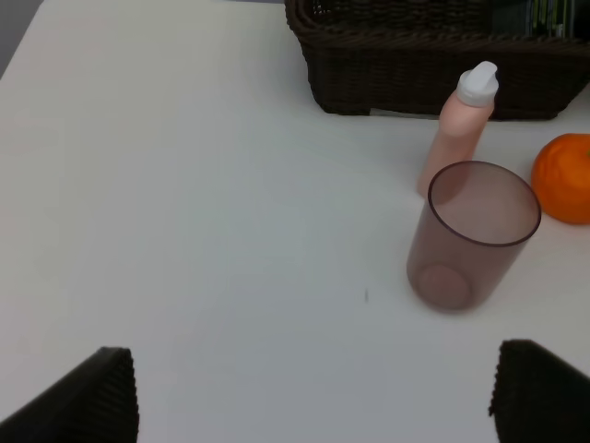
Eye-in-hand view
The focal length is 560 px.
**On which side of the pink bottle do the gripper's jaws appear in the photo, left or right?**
left

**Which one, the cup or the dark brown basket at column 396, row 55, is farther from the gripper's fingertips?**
dark brown basket

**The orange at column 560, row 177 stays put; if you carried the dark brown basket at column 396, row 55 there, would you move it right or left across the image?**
right

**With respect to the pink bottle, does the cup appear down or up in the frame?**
down

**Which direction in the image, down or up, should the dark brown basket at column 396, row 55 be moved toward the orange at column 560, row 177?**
down

